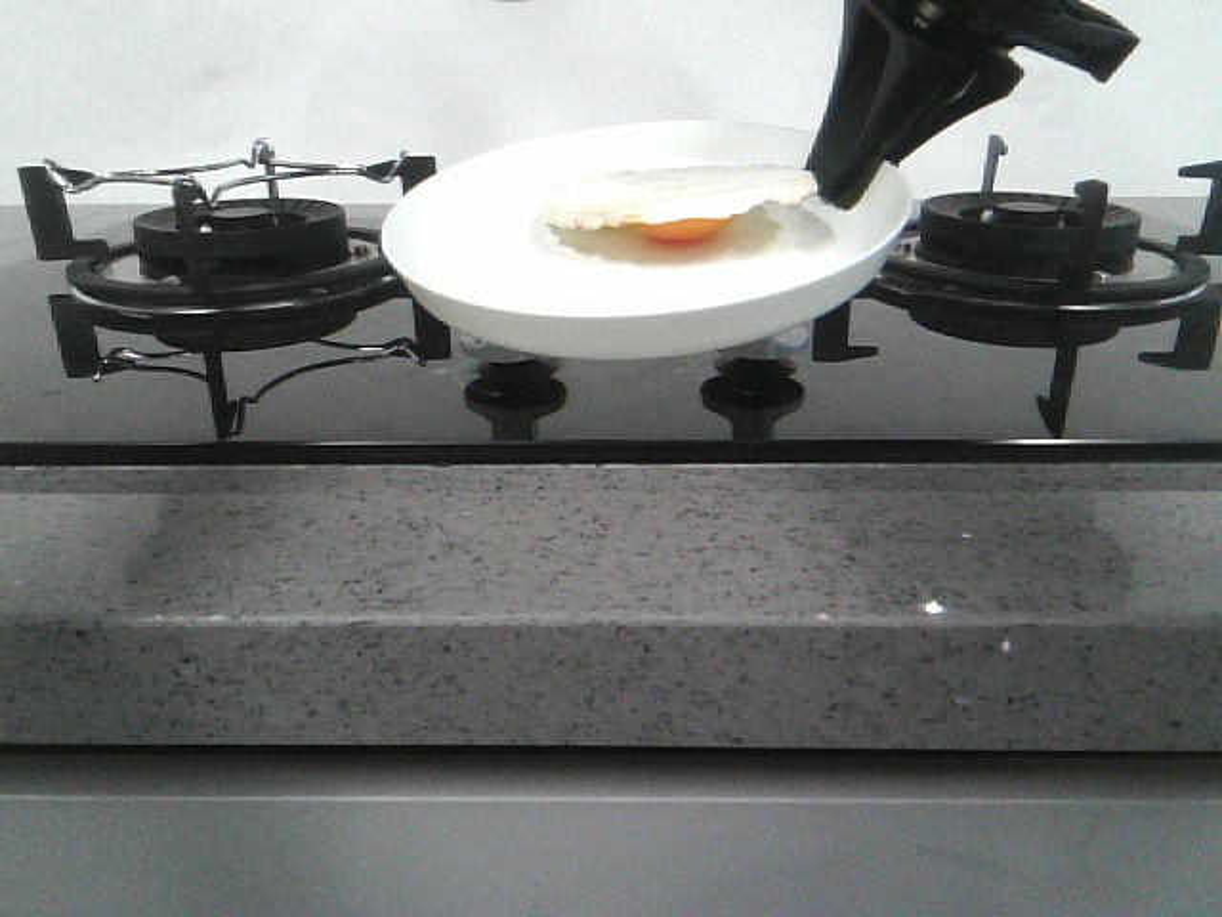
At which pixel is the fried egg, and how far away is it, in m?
(673, 205), 0.303 m
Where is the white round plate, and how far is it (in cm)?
(468, 226), 37.8 cm
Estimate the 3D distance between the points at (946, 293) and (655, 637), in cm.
30.2
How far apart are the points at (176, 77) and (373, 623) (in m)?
0.694
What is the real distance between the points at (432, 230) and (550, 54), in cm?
44.2
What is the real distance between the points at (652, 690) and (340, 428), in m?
0.682
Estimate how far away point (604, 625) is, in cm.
23.2
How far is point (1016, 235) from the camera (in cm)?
46.6
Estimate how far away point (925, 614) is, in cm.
23.1
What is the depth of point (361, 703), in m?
0.242
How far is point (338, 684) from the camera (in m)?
0.240
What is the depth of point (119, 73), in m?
0.759
